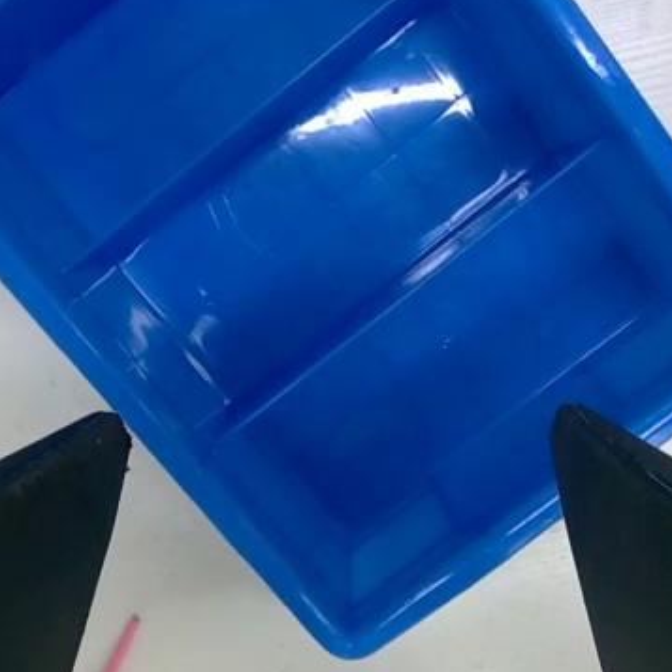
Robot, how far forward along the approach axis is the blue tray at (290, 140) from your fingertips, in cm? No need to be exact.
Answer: 18 cm more.
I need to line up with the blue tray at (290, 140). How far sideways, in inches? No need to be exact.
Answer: Maybe 1 in left.
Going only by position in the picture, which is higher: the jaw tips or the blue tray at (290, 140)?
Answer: The blue tray at (290, 140) is higher in the picture.
